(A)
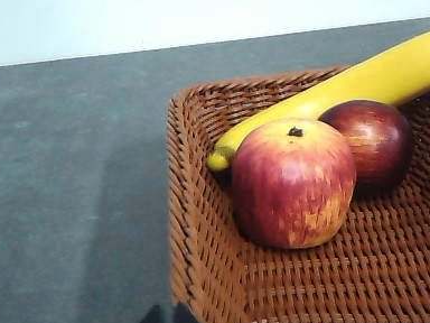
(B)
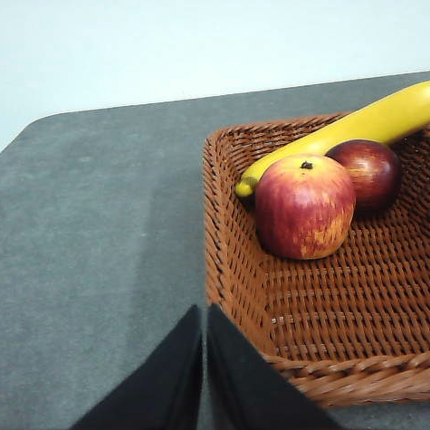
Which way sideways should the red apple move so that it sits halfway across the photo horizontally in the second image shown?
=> left
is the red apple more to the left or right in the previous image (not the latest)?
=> right
